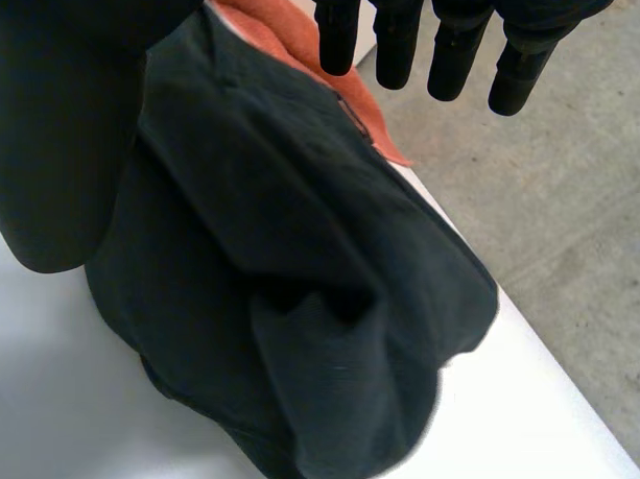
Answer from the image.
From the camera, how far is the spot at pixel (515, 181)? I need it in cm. 69.8 centimetres
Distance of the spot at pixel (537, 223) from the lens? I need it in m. 0.670 metres
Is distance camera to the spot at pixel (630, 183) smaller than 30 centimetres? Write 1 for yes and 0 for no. 0
